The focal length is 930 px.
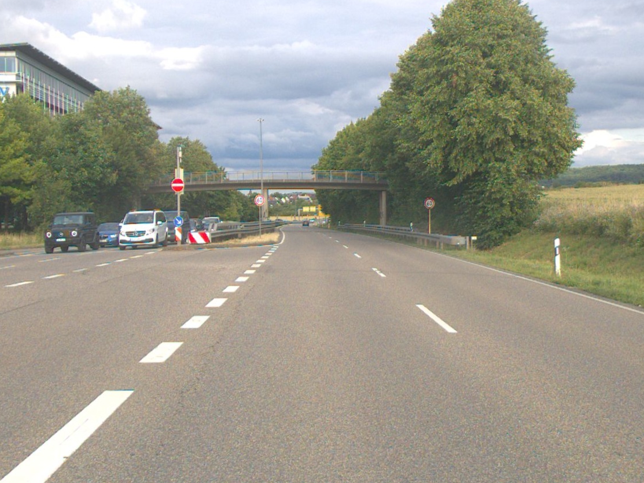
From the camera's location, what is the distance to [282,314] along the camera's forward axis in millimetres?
14628

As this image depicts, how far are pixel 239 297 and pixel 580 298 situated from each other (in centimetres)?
661

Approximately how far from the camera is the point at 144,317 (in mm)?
14438

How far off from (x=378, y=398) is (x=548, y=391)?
1590 mm

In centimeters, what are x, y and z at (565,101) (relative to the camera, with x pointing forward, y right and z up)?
(4968, 1302, 714)

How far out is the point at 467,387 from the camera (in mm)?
8520

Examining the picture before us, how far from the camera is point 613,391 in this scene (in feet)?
27.6

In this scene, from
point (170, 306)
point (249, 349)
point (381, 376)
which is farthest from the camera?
point (170, 306)

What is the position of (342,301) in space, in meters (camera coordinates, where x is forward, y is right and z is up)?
(17.03, 0.38, -1.05)

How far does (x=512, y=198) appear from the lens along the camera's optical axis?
1821 inches

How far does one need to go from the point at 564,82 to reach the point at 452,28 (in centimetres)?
672

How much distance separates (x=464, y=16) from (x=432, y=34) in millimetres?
9851

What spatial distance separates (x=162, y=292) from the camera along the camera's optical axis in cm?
1898

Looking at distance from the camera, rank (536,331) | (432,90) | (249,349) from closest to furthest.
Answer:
1. (249,349)
2. (536,331)
3. (432,90)

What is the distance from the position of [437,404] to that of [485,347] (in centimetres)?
363

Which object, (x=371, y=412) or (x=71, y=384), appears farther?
(x=71, y=384)

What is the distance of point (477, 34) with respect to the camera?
4712 centimetres

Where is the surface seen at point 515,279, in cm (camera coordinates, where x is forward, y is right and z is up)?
(2384, 494, -91)

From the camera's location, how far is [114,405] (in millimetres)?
7627

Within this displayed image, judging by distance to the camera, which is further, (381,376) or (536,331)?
(536,331)

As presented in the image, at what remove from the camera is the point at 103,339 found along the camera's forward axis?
1170 cm

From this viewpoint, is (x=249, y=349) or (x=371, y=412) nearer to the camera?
(x=371, y=412)

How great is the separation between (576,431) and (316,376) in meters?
2.92
